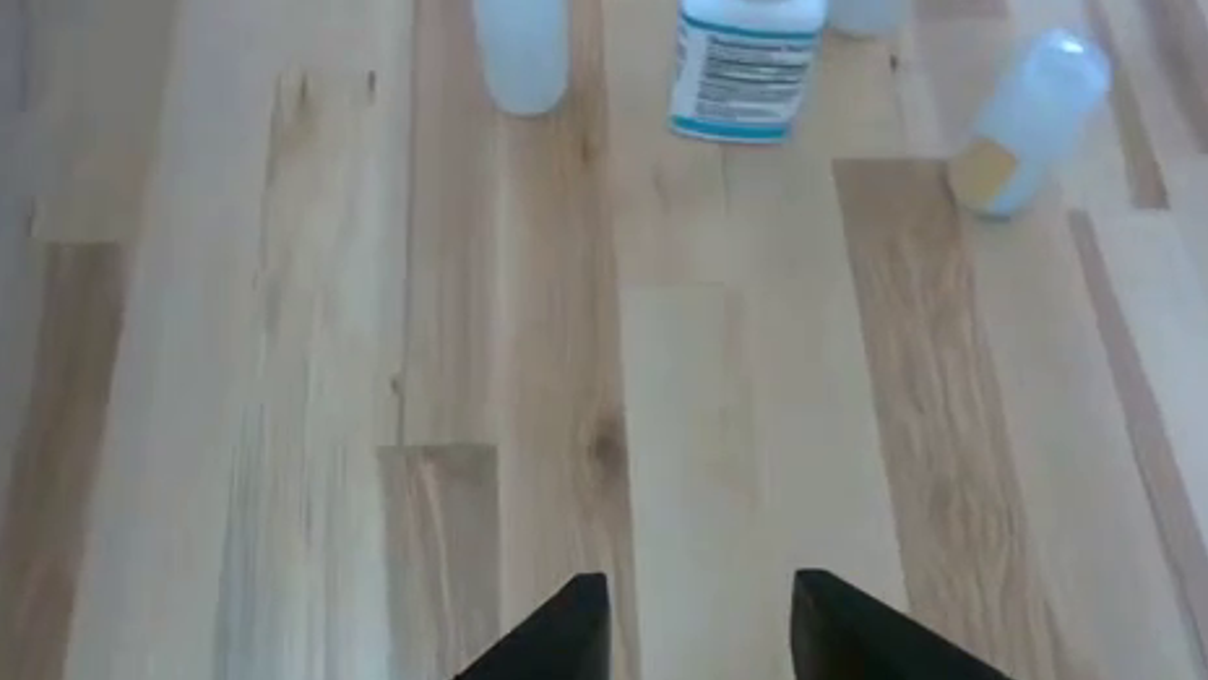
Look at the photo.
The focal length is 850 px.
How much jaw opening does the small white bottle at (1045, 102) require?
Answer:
3.2 centimetres
